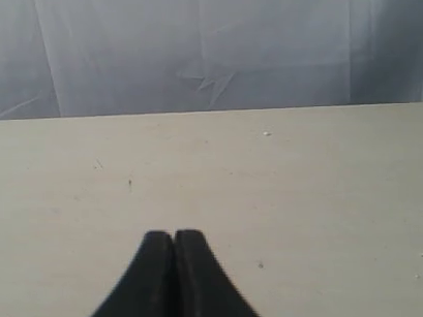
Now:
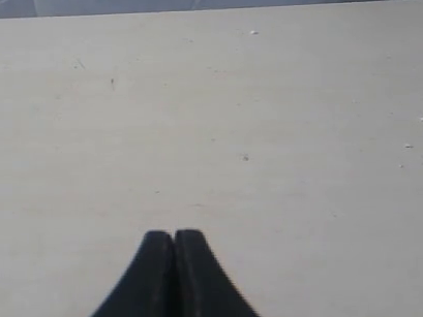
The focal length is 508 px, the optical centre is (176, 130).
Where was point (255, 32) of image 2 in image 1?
[269, 134]
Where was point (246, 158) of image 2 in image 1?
[262, 265]
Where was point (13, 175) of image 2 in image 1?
[31, 280]
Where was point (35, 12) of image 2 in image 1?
[59, 113]
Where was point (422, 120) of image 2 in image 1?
out of view
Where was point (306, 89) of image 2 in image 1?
[320, 192]
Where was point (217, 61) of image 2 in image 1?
[232, 162]
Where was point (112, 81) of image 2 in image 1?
[130, 182]
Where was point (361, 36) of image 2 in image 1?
[372, 139]
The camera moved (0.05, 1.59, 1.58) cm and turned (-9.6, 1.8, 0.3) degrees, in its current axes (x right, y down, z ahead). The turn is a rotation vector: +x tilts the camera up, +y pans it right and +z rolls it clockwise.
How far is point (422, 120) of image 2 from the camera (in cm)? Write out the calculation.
In image 1: out of view, so can't triangulate
Estimated depth ≈ 44.9 cm
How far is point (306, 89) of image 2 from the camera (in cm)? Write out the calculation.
In image 1: (320, 192)
Lens distortion: small
Without the rotation = (320, 192) rotated by (9.6, -1.8, -0.3) degrees = (302, 106)
Disparity in y = 106 - 89 = 17 px
Pixels from centre = 106 - 130 = -24 px
Depth = (focal length × move down - pixels from centre × move ahead) / disparity = (508 × 1.59 - (-24) × 1.58) / 17 = (807.72 - (-37.92)) / 17 = 845.64 / 17 = 49.7 cm
